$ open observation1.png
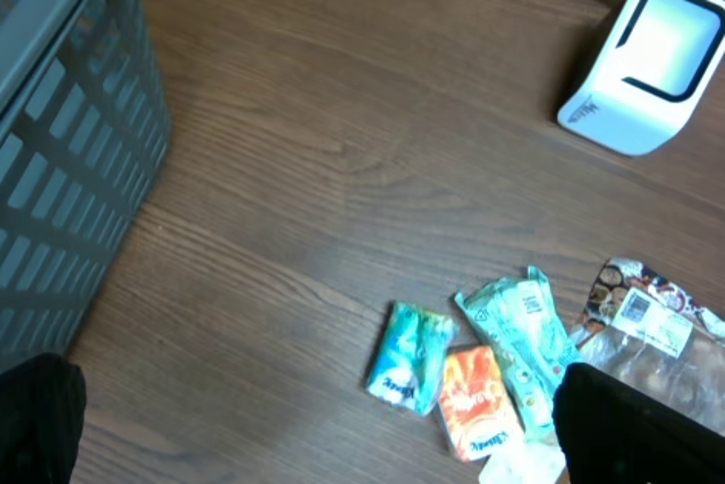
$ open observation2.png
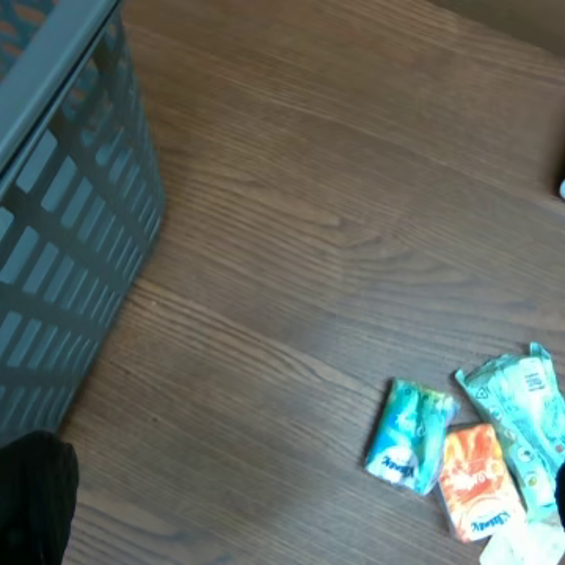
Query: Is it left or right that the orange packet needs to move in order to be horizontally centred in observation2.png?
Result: left
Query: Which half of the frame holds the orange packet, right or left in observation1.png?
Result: right
